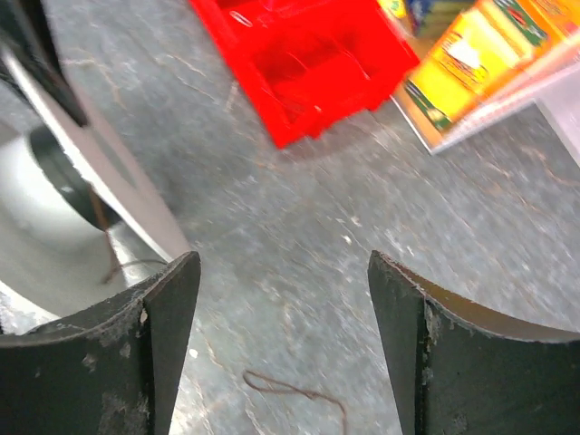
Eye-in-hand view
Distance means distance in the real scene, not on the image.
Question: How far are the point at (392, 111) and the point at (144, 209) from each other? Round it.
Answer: 36 centimetres

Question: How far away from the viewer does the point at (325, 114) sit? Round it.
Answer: 37 centimetres

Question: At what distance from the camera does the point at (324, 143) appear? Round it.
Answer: 43 centimetres

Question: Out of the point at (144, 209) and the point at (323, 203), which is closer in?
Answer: the point at (144, 209)

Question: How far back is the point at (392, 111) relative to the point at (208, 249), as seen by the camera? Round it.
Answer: 8 centimetres

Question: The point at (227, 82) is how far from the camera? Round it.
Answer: 44 centimetres

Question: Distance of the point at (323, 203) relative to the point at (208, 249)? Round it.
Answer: 14 centimetres

